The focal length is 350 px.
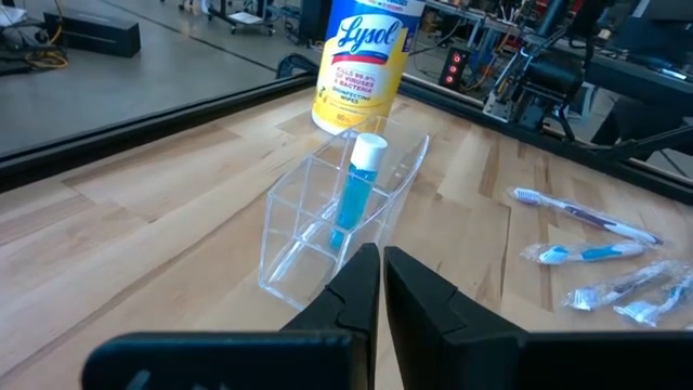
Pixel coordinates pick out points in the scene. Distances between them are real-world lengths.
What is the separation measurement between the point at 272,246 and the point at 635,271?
374 millimetres

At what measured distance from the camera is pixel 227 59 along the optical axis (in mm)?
3256

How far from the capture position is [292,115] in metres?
0.490

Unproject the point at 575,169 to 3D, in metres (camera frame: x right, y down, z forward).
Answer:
(0.383, -0.049, 0.590)

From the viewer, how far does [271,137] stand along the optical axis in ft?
1.385

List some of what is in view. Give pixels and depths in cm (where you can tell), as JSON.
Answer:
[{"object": "low clear plastic holder", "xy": [315, 221]}, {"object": "small teal bottle", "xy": [356, 189], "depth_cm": 25.1}]

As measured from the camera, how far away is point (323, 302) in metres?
0.069

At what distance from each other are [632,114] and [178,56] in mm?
3203

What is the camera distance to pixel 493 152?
55.9cm

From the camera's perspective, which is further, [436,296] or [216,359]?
[436,296]

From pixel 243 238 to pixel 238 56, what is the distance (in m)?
3.524

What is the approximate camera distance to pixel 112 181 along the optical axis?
29.1 cm

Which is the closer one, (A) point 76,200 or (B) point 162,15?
(A) point 76,200

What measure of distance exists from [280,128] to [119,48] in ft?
9.917

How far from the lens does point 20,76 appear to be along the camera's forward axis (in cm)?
210.7

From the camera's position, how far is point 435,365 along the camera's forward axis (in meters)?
0.063

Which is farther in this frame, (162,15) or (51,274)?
(162,15)

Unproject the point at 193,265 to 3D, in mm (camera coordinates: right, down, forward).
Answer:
(-108, 47, 241)
